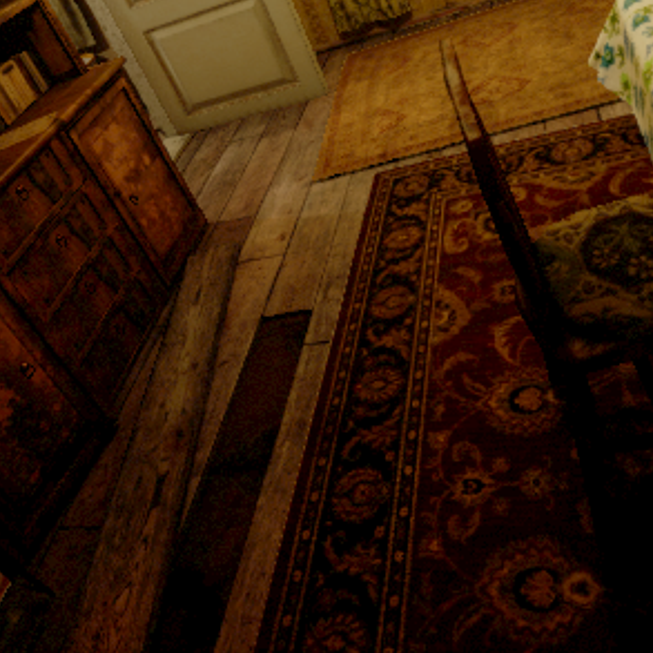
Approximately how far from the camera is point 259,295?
3038 mm

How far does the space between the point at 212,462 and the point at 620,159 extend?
1913 mm

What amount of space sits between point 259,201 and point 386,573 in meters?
2.19

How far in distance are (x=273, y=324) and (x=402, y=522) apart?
1.11m

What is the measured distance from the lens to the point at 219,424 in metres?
2.57

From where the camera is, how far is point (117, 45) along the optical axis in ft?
14.2

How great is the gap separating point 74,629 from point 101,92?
204 cm

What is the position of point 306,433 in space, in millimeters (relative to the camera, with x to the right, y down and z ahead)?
(-63, 321, 2379)

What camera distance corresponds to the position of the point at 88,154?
285 cm

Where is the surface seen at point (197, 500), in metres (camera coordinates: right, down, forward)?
(-0.41, 0.52, 2.38)

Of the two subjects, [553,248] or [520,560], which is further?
[520,560]

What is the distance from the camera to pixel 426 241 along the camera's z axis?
284cm

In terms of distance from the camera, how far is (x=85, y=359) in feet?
9.08

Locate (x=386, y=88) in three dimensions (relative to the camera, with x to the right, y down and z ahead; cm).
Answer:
(36, -143, 407)

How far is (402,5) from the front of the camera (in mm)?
4516

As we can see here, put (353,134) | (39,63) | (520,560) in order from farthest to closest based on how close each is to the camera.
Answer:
(353,134), (39,63), (520,560)

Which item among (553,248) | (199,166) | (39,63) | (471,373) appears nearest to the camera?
(553,248)

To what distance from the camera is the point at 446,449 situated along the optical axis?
2114 millimetres

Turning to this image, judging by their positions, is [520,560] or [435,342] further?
[435,342]

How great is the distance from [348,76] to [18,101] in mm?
2163

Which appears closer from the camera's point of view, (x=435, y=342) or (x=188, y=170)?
(x=435, y=342)

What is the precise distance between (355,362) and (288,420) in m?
0.30

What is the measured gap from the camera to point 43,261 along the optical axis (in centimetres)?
260
